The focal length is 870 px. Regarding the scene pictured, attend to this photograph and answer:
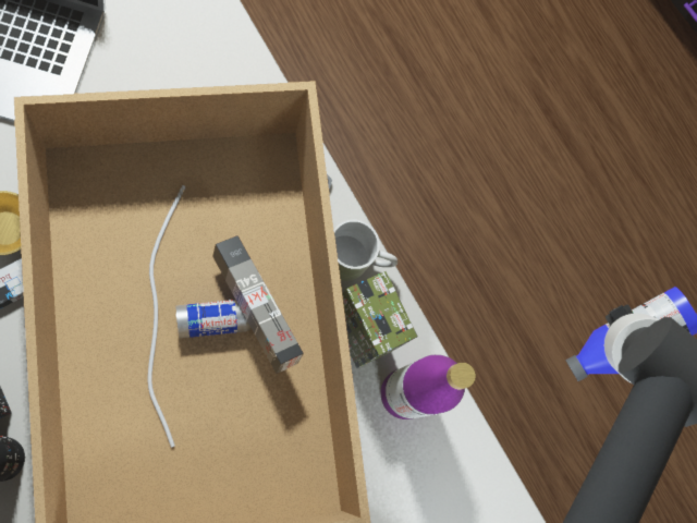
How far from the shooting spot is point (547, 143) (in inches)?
94.26

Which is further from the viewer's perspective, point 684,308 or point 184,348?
point 184,348

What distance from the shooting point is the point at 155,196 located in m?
1.307

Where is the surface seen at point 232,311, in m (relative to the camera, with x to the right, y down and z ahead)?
(-0.166, 0.071, 1.241)

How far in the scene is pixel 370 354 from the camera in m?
1.179

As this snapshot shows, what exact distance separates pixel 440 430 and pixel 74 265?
593 millimetres

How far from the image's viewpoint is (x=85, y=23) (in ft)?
4.395

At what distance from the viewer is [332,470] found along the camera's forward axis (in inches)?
49.63

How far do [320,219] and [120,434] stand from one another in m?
0.414

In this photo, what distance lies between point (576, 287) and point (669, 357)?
1.573 m

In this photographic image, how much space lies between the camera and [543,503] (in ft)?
7.127

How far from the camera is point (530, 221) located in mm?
2335

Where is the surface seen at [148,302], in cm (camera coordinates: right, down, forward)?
(-29.2, 6.0, 127.1)

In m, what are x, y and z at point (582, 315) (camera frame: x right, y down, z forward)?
(0.618, 0.143, 2.300)

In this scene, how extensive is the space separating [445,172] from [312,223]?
43.70 inches

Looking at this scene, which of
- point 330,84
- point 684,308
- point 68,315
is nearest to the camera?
point 684,308

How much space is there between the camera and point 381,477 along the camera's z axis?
1273mm

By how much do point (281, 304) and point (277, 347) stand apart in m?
0.127

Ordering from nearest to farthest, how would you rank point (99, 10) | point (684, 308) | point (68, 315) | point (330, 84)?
1. point (684, 308)
2. point (68, 315)
3. point (99, 10)
4. point (330, 84)

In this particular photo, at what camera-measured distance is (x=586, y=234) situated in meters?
2.353

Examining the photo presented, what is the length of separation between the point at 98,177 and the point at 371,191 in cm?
107.5

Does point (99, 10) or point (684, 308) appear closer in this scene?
point (684, 308)
